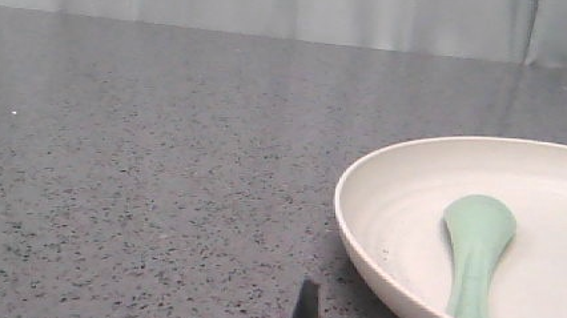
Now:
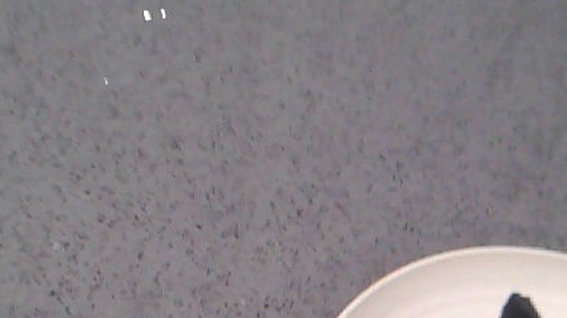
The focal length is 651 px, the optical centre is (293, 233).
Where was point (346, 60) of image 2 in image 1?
[361, 99]
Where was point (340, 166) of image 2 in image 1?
[361, 136]
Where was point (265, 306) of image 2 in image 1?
[306, 186]
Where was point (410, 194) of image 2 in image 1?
hidden
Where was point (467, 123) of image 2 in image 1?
[464, 126]
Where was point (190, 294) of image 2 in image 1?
[242, 177]
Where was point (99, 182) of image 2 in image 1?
[164, 131]
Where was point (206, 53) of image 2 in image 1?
[249, 90]
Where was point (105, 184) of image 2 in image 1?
[169, 131]
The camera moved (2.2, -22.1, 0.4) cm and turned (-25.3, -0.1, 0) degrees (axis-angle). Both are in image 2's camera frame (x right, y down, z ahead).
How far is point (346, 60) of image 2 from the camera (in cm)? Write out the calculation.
In image 1: (361, 99)
Lens distortion: small
With the camera's turn undone = (361, 99) rotated by (25.3, 0.1, 0) degrees = (378, -256)
Shift in y = -256 - 60 = -316 px
Pixels from centre = -256 - 233 = -489 px
Depth = (focal length * move down - pixels from centre * move ahead) / shift = (651 * (-22.1) - (-489) * 0.4) / (-316) = (-14387.1 - (-195.6)) / (-316) = -14191.5 / (-316) = 44.9 cm
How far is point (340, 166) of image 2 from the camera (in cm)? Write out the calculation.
In image 1: (361, 136)
Lens distortion: small
With the camera's turn undone = (361, 136) rotated by (25.3, 0.1, 0) degrees = (375, -202)
Shift in y = -202 - 166 = -368 px
Pixels from centre = -202 - 233 = -435 px
Depth = (focal length * move down - pixels from centre * move ahead) / shift = (651 * (-22.1) - (-435) * 0.4) / (-368) = (-14387.1 - (-174)) / (-368) = -14213.1 / (-368) = 38.6 cm
